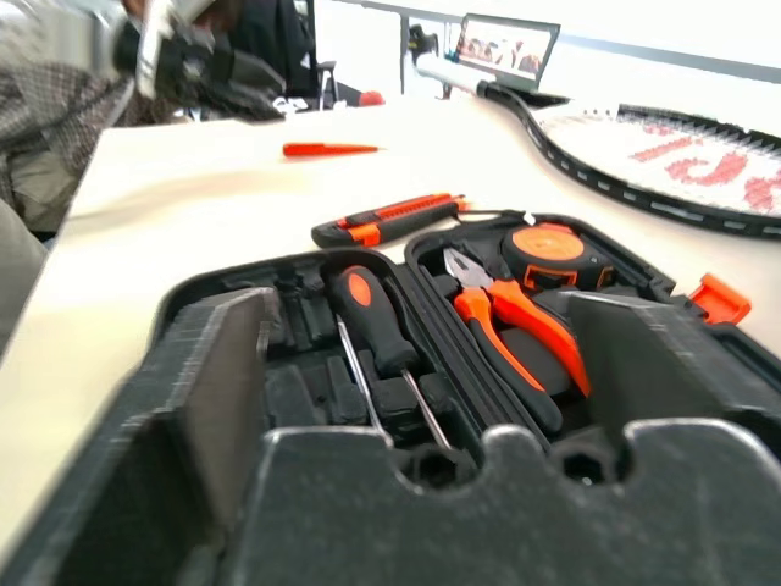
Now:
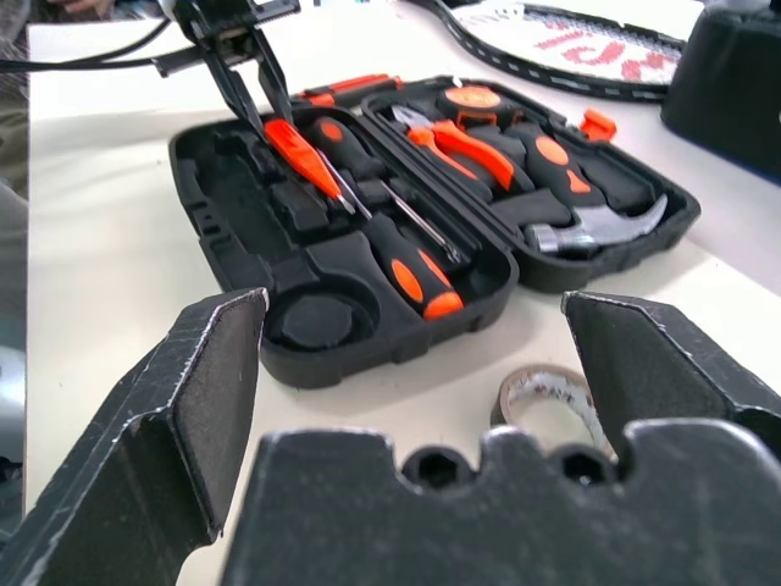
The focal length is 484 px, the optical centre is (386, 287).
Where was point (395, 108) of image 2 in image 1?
[448, 252]
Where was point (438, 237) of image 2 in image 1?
hidden
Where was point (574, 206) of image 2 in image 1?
hidden
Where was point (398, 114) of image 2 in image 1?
[450, 262]
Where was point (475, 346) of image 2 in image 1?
out of view
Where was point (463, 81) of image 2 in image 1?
[536, 217]
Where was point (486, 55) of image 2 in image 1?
[570, 169]
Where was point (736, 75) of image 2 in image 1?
out of view
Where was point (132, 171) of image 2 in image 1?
[128, 319]
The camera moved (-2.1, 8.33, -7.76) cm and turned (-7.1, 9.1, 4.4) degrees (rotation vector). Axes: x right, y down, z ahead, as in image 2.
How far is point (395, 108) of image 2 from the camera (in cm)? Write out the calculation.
Match in image 1: (448, 252)
Lens distortion: small
With the camera's turn undone = (448, 252) rotated by (7.1, -9.1, -4.4) degrees = (366, 189)
Disparity in y = 189 − 108 = 81 px
Pixels from centre = 189 − 287 = -98 px
Depth = (focal length × move down − pixels from centre × move ahead) ÷ disparity = (484 × 8.33 − (-98) × (-7.76)) ÷ 81 = (4031.72 − 760.48) ÷ 81 = 3271.24 ÷ 81 = 40.4 cm
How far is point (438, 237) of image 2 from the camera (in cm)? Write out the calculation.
Match in image 1: hidden, so can't triangulate
Depth ≈ 27.4 cm
